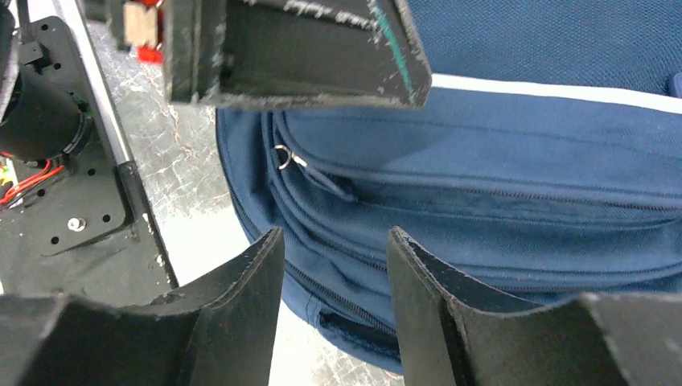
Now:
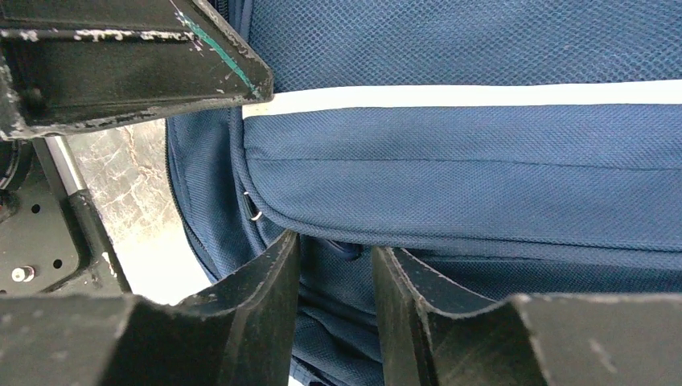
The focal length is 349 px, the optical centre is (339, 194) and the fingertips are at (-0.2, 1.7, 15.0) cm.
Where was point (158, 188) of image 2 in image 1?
[195, 165]
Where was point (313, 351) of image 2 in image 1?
[322, 280]
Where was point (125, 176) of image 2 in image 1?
[168, 153]
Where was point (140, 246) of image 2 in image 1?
[175, 211]
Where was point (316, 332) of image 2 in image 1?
[326, 266]
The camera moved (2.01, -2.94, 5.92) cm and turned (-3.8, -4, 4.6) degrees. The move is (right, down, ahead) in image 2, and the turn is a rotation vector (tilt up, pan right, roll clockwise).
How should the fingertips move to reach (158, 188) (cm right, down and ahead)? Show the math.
Match in image 1: (195, 165)
Lens distortion: small
Without the rotation = (195, 165) rotated by (3.8, 4, -4.6) degrees = (219, 153)
Parallax in x = 219 − 158 = 61 px
Pixels from centre = 219 − 339 = -120 px
Depth = (focal length × move right − pixels from centre × move ahead) ÷ parallax = (349 × 2.01 − (-120) × 5.92) ÷ 61 = (701.49 − (-710.4)) ÷ 61 = 1411.89 ÷ 61 = 23.1 cm
Right of the camera = (x − centre x) × depth ÷ focal length = (158 − 339) × 23.1 ÷ 349 = -12.0 cm
Down from the camera = (y − centre y) × depth ÷ focal length = (188 − 194) × 23.1 ÷ 349 = -0.4 cm
From the fingertips = (right, down, depth) − fingertips = (-12.0, -0.4, 23.1) − (-0.2, 1.7, 15.0) = (-11.8, -2.1, 8.1) cm
If I closed now, would that point be between the fingertips? no
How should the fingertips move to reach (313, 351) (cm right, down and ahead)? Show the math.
Match in image 1: (322, 280)
Lens distortion: small
Without the rotation = (322, 280) rotated by (3.8, 4, -4.6) degrees = (352, 256)
Parallax in y = 256 − 351 = -95 px
Pixels from centre = 256 − 194 = 62 px
Depth = (focal length × move down − pixels from centre × move ahead) ÷ parallax = (349 × (-2.94) − 62 × 5.92) ÷ (-95) = (-1026.06 − 367.04) ÷ (-95) = -1393.1 ÷ (-95) = 14.7 cm
Right of the camera = (x − centre x) × depth ÷ focal length = (313 − 339) × 14.7 ÷ 349 = -1.1 cm
Down from the camera = (y − centre y) × depth ÷ focal length = (351 − 194) × 14.7 ÷ 349 = 6.6 cm
From the fingertips = (right, down, depth) − fingertips = (-1.1, 6.6, 14.7) − (-0.2, 1.7, 15.0) = (-0.9, 4.9, -0.3) cm
If I closed now, would that point be between the fingertips? no
